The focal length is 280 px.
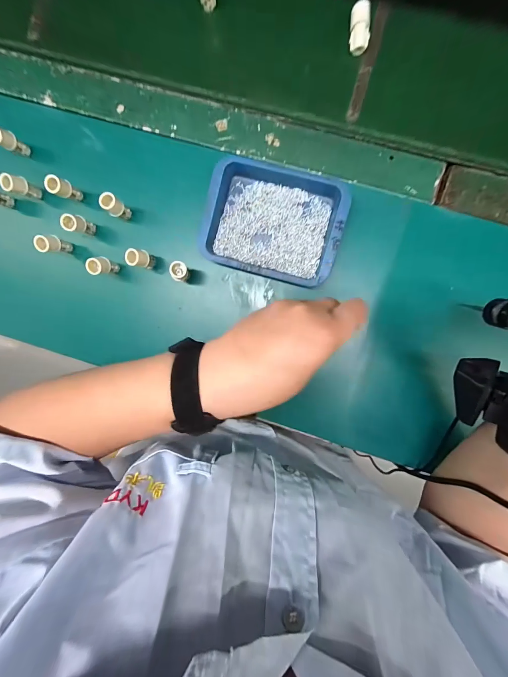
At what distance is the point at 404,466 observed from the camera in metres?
0.347

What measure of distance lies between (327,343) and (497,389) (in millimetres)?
160

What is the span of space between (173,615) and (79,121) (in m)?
0.492

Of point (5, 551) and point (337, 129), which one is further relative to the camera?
point (337, 129)

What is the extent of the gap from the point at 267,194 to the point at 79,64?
28.7 cm

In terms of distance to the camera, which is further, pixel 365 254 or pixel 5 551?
pixel 365 254

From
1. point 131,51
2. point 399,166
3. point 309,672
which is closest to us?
point 309,672

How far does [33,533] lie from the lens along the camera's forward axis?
0.161 metres

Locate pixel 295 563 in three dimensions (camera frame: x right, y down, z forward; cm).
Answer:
(2.7, 14.8, 18.2)

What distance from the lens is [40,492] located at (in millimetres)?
186

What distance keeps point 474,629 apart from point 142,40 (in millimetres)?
705

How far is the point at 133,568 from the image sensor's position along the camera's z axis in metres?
0.157

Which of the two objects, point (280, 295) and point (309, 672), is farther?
point (280, 295)

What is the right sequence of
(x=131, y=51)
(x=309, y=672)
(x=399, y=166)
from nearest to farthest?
(x=309, y=672) < (x=399, y=166) < (x=131, y=51)

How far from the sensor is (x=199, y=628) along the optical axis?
0.140 m

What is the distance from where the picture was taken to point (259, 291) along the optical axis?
0.347 meters

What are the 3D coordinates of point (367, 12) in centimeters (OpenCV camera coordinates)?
(12.4, -35.6, 30.2)

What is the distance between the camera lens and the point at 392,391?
0.357 metres

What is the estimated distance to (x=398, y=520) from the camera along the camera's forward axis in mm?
273

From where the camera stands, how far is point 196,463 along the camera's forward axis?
0.702 feet

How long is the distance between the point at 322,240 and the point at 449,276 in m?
0.156

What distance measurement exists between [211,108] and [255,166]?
0.311 feet

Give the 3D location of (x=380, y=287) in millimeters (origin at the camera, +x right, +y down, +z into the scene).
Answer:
(158, -64, 347)
